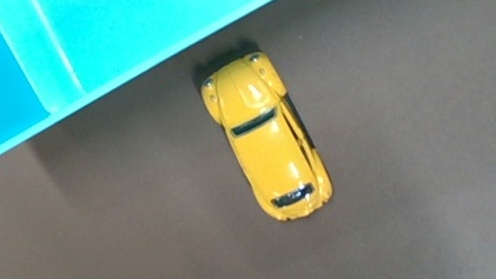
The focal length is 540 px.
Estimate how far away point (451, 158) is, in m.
0.33
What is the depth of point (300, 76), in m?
0.34
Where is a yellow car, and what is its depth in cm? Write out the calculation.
Pixel: (246, 98)
Edge pixels: (228, 64), (309, 213)
Span in the image = sqrt((309 - 228)^2 + (213 - 64)^2) = 170 px
True span: about 10.4 cm
Depth = focal length * true span / span in the image = 540 * 10.4 / 170 = 33.0 cm
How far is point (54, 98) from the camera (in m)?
0.36
